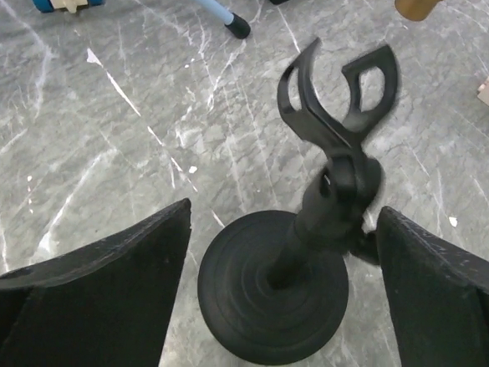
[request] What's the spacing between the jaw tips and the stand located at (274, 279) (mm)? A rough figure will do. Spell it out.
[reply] one hundred twenty-nine millimetres
